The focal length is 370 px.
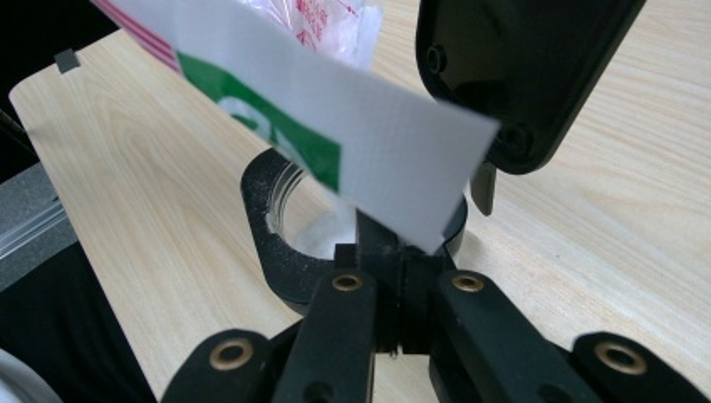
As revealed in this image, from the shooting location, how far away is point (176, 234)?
0.796 ft

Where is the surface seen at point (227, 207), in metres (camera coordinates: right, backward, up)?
(-0.087, -0.249, -0.004)

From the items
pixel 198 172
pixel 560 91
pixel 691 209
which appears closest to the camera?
pixel 560 91

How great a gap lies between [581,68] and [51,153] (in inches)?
15.46

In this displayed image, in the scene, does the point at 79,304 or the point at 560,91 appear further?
the point at 79,304

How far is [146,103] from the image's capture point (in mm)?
335

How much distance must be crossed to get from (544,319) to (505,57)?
0.131 m

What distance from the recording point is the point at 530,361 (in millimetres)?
53

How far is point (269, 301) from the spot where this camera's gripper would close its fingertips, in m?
0.119

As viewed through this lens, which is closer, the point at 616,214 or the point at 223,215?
the point at 616,214

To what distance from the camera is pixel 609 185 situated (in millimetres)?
211

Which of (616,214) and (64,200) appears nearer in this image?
(616,214)

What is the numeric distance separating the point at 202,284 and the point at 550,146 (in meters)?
0.198

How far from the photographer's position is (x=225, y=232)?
0.237 m

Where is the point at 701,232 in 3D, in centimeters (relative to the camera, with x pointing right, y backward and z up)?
(18.0, -18.8, -1.6)

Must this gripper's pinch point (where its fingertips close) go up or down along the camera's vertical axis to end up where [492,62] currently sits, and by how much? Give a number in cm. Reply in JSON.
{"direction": "up", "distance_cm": 4.9}

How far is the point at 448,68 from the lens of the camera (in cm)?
13.5

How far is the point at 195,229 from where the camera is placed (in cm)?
24.2

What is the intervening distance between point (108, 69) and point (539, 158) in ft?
1.430

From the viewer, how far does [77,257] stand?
13.64 inches

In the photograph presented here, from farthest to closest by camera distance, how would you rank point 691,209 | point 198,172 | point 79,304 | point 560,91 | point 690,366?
point 79,304 > point 198,172 > point 691,209 > point 690,366 > point 560,91

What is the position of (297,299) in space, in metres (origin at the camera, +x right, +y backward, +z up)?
(-0.014, -0.092, -0.025)

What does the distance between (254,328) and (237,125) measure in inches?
6.62

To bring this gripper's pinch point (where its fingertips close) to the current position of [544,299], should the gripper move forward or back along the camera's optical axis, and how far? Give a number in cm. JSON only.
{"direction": "forward", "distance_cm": 6.9}

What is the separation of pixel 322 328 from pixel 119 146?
31.7 cm

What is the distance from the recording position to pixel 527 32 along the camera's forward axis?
0.094 metres

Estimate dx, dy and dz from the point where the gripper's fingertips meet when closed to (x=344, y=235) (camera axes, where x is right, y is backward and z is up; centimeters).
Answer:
(-1.5, -10.1, -1.4)
